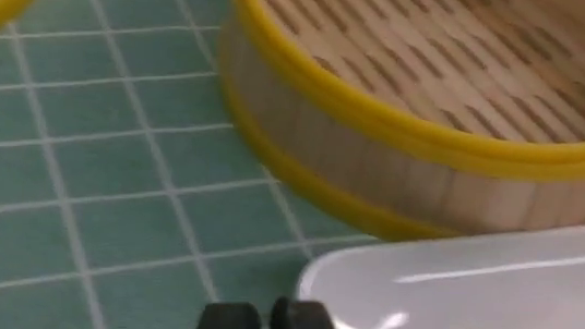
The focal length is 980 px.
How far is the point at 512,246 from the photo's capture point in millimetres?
441

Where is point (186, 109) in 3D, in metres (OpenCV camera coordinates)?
(-0.052, -0.027, 0.481)

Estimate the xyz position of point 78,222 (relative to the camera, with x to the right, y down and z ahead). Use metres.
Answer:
(-0.090, 0.025, 0.412)

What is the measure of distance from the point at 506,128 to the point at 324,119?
0.337 ft

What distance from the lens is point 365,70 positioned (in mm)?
484

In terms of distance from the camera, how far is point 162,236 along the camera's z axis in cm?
41.7

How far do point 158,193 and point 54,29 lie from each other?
0.125 m

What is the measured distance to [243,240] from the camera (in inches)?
16.79

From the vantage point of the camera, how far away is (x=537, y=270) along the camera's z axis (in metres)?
0.443

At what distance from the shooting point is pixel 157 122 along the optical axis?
46.8 cm

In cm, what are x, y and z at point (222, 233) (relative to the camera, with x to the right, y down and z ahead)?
(-3.1, 3.0, 42.7)

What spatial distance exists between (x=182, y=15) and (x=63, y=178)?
145 millimetres

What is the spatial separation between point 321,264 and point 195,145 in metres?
0.102

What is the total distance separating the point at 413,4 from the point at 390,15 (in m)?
0.020

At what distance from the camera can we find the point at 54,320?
37.5 centimetres

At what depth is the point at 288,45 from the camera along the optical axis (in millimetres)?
422

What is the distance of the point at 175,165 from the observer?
0.450 metres

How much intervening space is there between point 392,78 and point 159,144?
11.9cm
